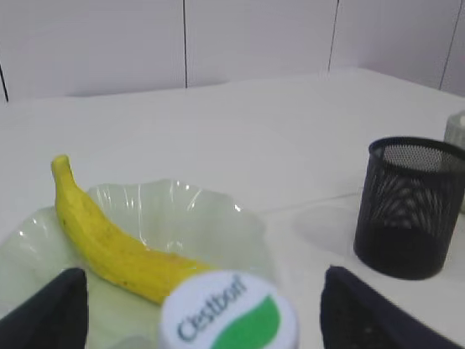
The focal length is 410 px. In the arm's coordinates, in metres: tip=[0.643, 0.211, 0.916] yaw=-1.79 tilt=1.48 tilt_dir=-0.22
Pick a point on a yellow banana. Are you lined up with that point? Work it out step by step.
Yellow banana: pixel (148, 272)
Where the gripper would land if it went straight down: below the picture
Error right in the picture: about -0.039 m
Error up in the picture: about 0.172 m
Picture right, in the arm's axes = (cos(yaw), sin(yaw)) = (cos(-1.79), sin(-1.79)) = (-0.217, -0.976)
Picture up, in the arm's axes = (-sin(yaw), cos(yaw)) = (0.976, -0.217)
Move = error right * picture right + error up * picture up = -0.039 * (-0.217, -0.976) + 0.172 * (0.976, -0.217) = (0.176, 0.001) m
Target = tip + move = (0.643, 0.211) + (0.176, 0.001) = (0.819, 0.212) m
Distance to move = sqrt(0.176^2 + 0.001^2) = 0.176 m
Lined up (within 0.02 m)? 0.176 >= 0.02, so no
